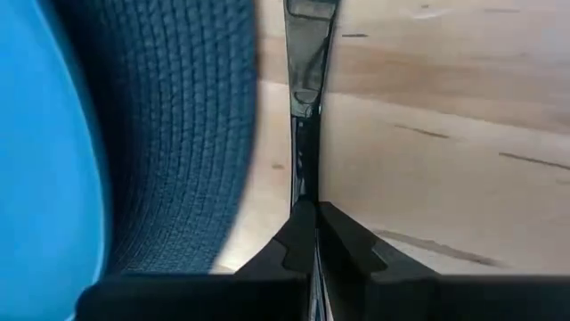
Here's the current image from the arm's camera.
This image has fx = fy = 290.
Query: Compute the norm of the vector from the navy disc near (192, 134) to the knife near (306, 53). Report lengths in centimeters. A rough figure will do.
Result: Straight line: 5 cm.
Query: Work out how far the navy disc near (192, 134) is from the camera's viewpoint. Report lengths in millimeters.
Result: I'd say 112 mm.
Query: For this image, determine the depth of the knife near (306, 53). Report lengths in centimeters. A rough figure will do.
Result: Around 9 cm.
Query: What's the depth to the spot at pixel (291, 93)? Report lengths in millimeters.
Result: 97 mm.
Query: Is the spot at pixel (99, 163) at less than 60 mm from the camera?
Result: no
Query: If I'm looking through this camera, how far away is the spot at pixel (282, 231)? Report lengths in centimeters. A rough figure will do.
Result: I'd estimate 8 cm.
